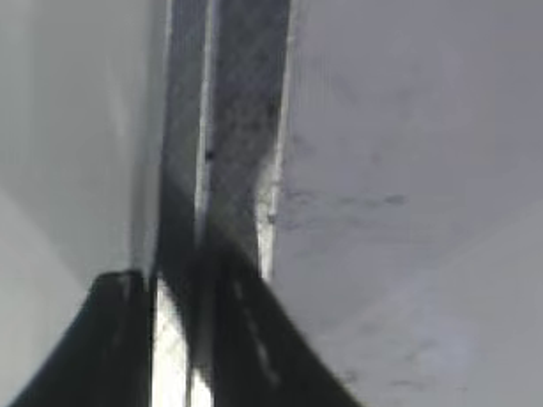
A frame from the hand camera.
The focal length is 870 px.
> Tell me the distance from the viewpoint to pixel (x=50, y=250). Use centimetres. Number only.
12
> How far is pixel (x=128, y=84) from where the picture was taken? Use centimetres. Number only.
11
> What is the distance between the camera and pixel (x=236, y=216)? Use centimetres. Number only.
12
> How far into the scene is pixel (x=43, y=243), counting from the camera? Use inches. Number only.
5
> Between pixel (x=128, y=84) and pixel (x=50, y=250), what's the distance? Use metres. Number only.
0.03
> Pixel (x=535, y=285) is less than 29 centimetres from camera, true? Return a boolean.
true
